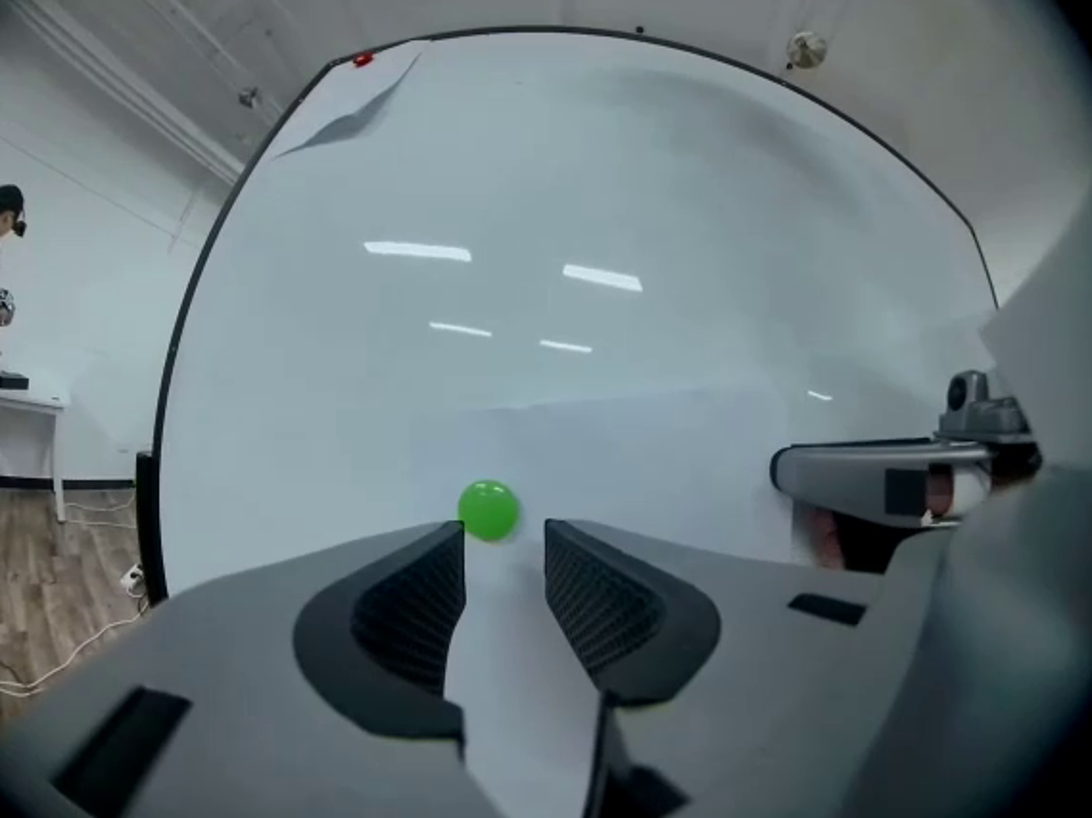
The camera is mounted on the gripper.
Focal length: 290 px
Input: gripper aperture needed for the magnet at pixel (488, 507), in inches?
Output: ~1.2 inches
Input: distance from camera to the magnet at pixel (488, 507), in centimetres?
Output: ~13.7 centimetres
